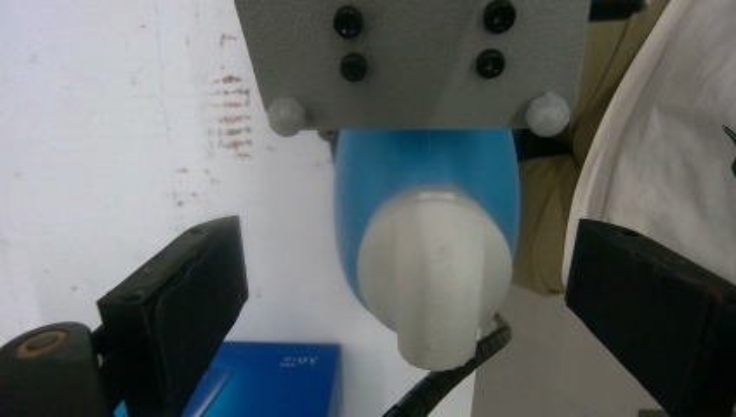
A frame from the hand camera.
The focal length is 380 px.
### If I'm looking through this camera, how far away is the surface at (304, 393)?
Maybe 32.0 centimetres.

### Estimate the distance that separates the surface at (351, 370) and the surface at (304, 393).
roughly 8.0 centimetres

### Please tell me the depth of the surface at (519, 391) as seen from the camera.
It's 114.2 centimetres away.

### How far are the surface at (231, 157) and the surface at (308, 134) from each other?
My estimate is 7.3 centimetres.

### So how far away from us is the surface at (351, 370) in this picture?
I'd estimate 39.0 centimetres.

